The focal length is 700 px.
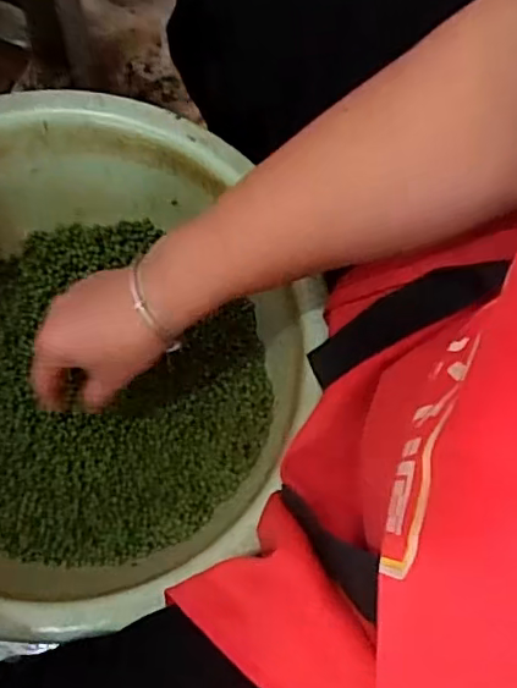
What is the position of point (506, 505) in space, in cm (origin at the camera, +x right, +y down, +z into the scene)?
(6.7, 4.4, 19.3)

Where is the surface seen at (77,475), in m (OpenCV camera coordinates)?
(-0.147, 0.107, 0.550)

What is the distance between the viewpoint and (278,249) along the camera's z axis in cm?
38.4

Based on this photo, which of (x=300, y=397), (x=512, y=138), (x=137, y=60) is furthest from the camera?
(x=137, y=60)

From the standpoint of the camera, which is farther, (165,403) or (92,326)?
(165,403)

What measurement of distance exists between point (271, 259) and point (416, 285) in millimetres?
88

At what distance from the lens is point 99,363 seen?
430 mm

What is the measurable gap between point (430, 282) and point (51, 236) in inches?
14.06

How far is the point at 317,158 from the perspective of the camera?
36.4 cm

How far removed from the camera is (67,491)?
0.545 m

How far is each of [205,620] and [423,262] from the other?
23.5 cm

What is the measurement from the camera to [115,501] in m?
0.542

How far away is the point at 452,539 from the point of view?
0.208 metres

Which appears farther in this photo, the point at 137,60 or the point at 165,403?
the point at 137,60

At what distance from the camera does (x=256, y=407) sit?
1.784ft

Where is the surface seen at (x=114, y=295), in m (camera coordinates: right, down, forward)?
(-0.090, -0.030, 0.436)

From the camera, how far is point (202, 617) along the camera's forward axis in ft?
1.193

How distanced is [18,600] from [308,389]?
0.236m

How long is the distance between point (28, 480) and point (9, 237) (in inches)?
8.53

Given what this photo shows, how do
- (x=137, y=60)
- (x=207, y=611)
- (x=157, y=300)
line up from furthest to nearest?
(x=137, y=60) → (x=157, y=300) → (x=207, y=611)

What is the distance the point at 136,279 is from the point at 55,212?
24.1 centimetres

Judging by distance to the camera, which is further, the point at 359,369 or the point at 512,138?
the point at 359,369

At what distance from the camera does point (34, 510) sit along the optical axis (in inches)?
21.24
